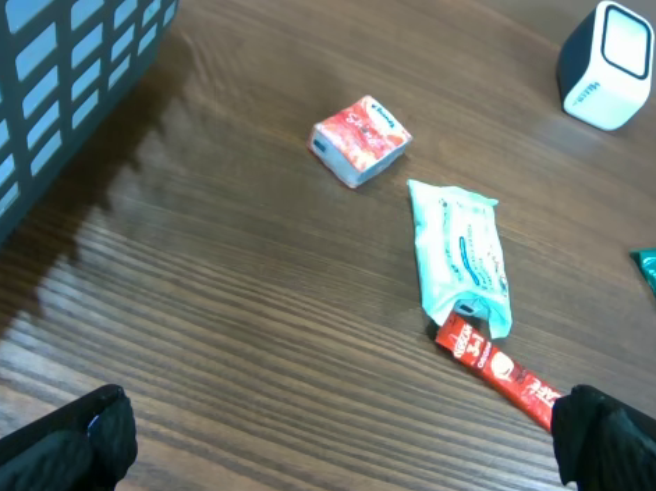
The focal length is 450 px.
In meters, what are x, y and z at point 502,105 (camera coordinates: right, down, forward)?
(0.195, -0.158, 0.497)

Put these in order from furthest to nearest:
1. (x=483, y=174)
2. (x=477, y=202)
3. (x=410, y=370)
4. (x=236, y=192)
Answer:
1. (x=483, y=174)
2. (x=477, y=202)
3. (x=236, y=192)
4. (x=410, y=370)

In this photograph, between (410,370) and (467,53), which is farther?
(467,53)

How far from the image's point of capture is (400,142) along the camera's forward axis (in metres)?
0.369

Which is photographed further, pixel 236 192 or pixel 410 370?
pixel 236 192

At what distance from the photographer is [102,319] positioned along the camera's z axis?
25.8 centimetres

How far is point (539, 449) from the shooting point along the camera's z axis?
0.998 ft

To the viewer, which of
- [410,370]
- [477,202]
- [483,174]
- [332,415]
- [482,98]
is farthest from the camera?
[482,98]

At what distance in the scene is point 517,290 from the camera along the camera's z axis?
0.370 metres

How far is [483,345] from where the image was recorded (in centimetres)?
31.5

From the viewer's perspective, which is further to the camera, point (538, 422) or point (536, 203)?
point (536, 203)

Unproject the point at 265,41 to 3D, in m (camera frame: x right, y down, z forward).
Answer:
(-0.057, -0.187, 0.416)

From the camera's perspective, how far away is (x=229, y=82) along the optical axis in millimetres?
376

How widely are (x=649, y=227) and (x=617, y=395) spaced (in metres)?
0.228

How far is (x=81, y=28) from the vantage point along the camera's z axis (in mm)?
218

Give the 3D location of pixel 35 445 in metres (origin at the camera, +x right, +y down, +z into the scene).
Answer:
(-0.044, 0.030, 0.069)

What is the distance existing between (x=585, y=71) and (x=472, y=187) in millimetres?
233

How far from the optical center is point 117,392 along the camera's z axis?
0.093 metres

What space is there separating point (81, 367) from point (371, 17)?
440mm

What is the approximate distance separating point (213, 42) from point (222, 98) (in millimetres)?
65

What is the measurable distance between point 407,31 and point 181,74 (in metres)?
0.271

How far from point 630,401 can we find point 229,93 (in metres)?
0.411

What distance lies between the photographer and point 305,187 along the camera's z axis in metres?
0.349
